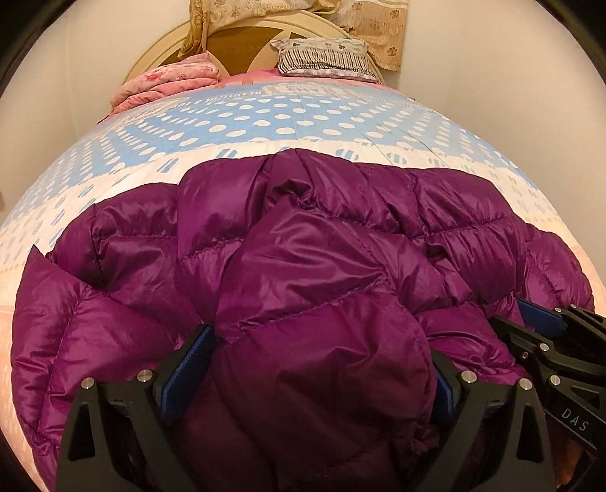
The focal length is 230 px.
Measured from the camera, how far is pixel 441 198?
117 mm

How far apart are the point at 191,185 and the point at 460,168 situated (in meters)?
0.361

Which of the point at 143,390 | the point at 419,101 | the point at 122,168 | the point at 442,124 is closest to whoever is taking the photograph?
the point at 143,390

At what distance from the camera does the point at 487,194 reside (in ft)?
0.396

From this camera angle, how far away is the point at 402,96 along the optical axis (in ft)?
2.383

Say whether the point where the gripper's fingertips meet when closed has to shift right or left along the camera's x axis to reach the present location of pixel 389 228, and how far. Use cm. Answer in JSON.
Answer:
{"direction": "right", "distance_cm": 4.4}

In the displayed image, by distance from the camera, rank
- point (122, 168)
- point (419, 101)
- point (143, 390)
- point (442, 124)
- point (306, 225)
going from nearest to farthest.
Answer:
point (143, 390), point (306, 225), point (122, 168), point (442, 124), point (419, 101)

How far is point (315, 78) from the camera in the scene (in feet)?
2.878

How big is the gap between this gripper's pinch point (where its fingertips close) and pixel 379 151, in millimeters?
258

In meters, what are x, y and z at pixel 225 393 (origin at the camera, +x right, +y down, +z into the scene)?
(-0.026, 0.044, 0.067)

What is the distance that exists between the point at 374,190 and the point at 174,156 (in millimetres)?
273

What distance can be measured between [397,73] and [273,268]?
73.00 inches

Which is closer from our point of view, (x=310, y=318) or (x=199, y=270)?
(x=310, y=318)

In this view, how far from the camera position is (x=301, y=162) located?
11.0 cm

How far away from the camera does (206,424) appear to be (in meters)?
0.062

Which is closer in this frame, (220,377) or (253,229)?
(220,377)

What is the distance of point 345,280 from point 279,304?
24 millimetres

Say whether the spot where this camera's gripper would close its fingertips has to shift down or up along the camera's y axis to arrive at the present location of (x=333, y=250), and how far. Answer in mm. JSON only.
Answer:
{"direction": "up", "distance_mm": 38}

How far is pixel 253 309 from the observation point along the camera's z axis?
7.5cm

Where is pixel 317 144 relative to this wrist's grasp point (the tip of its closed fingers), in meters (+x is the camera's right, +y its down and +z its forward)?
(0.020, -0.185, 0.148)

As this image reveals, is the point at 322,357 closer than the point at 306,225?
Yes

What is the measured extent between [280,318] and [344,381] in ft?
0.093

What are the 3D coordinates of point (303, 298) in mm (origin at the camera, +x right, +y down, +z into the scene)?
(0, 12, 76)

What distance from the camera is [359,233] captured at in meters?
0.098

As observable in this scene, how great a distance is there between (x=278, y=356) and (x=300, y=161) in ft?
0.294

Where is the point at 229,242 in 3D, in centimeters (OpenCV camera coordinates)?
(-3.4, -0.9, 10.7)

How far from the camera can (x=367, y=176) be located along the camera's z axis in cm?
12.2
